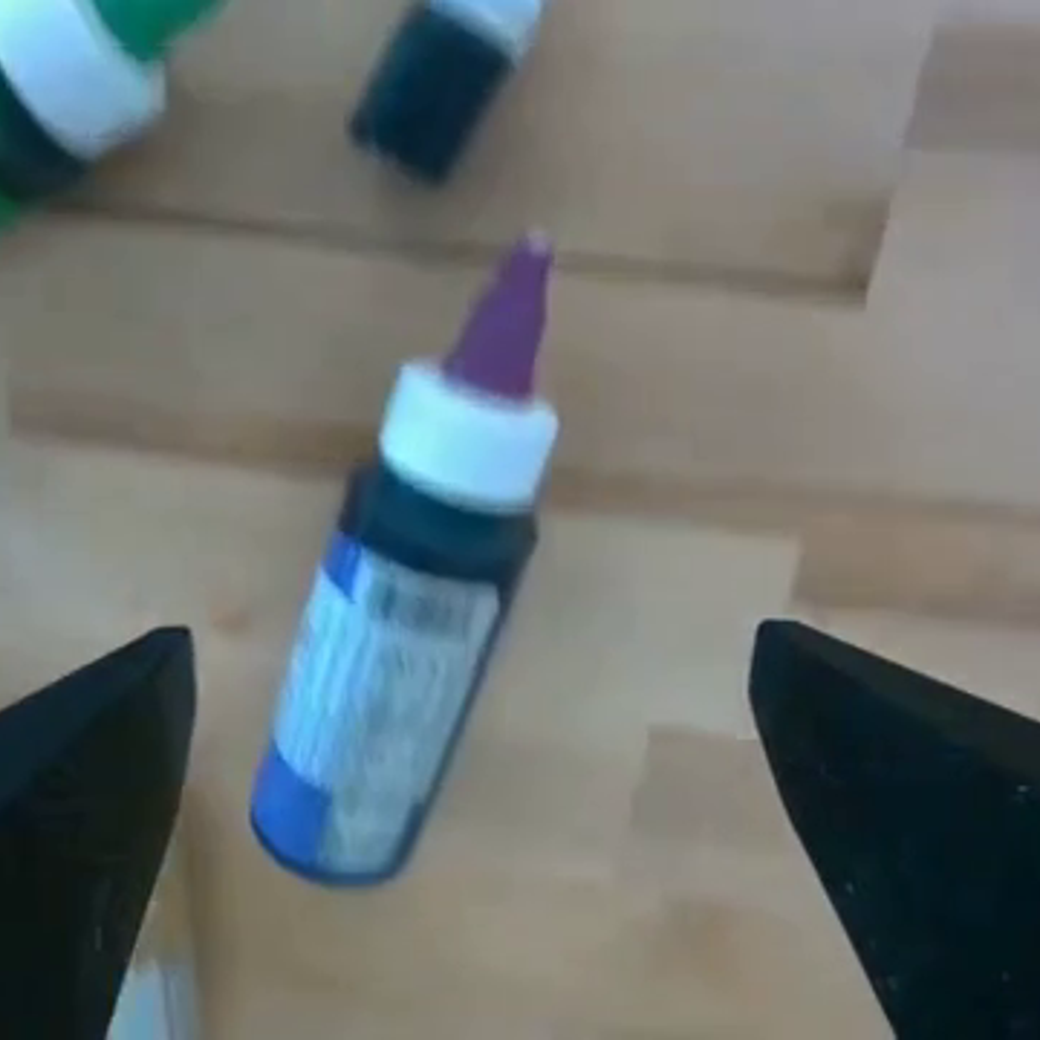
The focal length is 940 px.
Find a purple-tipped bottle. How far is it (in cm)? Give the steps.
Pixel: (405, 625)
Opposite edges: (302, 877), (546, 244)
Span in the image = √((546 − 302)² + (877 − 244)²) = 678 px
Real span ≈ 12.3 cm
Depth = focal length × real span ÷ span in the image = 940 × 12.3 ÷ 678 = 17.1 cm
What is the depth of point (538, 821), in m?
0.205
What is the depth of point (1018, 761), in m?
0.072
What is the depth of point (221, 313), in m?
0.175
